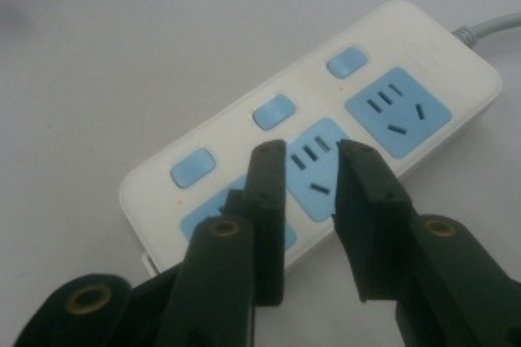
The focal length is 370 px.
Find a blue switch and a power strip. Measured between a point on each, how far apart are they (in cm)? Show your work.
Blue switch: at (343, 64), depth ≈ 16.8 cm
Power strip: at (392, 86), depth ≈ 16.2 cm
Gap across the image ≈ 2.3 cm
Depth gap = 16.8 - 16.2 = 0.6 cm
Distance = √(gap across the image² + depth gap²) = √(2.3² + 0.6²) = 2.4 cm
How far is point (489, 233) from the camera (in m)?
0.16
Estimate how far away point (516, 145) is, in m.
0.18
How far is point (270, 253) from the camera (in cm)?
7.8
